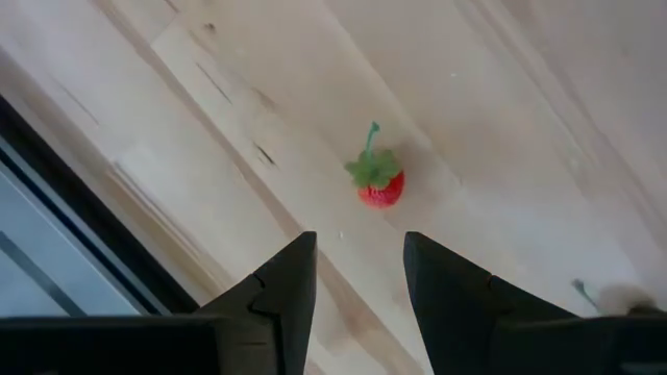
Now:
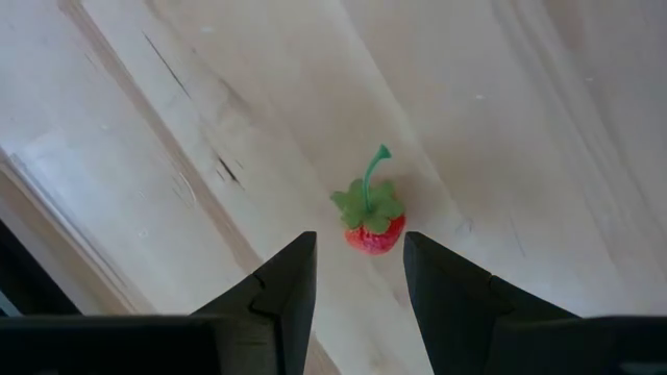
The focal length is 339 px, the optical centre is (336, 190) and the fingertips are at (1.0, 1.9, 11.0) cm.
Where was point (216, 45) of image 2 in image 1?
[247, 62]
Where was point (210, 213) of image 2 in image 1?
[256, 190]
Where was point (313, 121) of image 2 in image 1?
[324, 111]
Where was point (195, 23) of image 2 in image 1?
[231, 48]
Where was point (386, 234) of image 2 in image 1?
[388, 189]
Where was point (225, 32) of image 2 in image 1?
[253, 52]
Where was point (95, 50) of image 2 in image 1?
[162, 78]
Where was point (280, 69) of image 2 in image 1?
[296, 75]
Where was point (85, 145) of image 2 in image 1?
[162, 149]
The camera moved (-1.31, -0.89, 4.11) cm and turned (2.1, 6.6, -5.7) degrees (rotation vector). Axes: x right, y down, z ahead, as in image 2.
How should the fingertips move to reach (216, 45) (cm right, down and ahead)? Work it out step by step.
Same point in image 1: (247, 62)
Lens distortion: small
Corrected for the turn = (247, 62) rotated by (-2.1, -6.6, 5.7) degrees = (218, 61)
Disparity in y = 61 - 45 = 16 px
Pixels from centre = 61 - 190 = -129 px
Depth = (focal length * move down - pixels from centre * move ahead) / disparity = (339 * (-0.89) - (-129) * 4.11) / 16 = (-301.71 - (-530.19)) / 16 = 228.48 / 16 = 14.3 cm
Right of the camera = (x - centre x) * depth / focal length = (216 - 336) * 14.3 / 339 = -5.1 cm
Down from the camera = (y - centre y) * depth / focal length = (45 - 190) * 14.3 / 339 = -6.1 cm
Offset = (right, down, depth) - fingertips = (-5.1, -6.1, 14.3) - (1.0, 1.9, 11.0) = (-6.1, -8.0, 3.3) cm
Between the fingers? no
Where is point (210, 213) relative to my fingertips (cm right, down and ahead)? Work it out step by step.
Same point in image 1: (256, 190)
Lens distortion: small
Corrected for the turn = (256, 190) rotated by (-2.1, -6.6, 5.7) degrees = (213, 192)
Disparity in y = 192 - 213 = -21 px
Pixels from centre = 192 - 190 = 2 px
Depth = (focal length * move down - pixels from centre * move ahead) / disparity = (339 * (-0.89) - 2 * 4.11) / (-21) = (-301.71 - 8.22) / (-21) = -309.93 / (-21) = 14.8 cm
Right of the camera = (x - centre x) * depth / focal length = (210 - 336) * 14.8 / 339 = -5.5 cm
Down from the camera = (y - centre y) * depth / focal length = (213 - 190) * 14.8 / 339 = 1.0 cm
Offset = (right, down, depth) - fingertips = (-5.5, 1.0, 14.8) - (1.0, 1.9, 11.0) = (-6.5, -0.9, 3.8) cm
Between the fingers? no
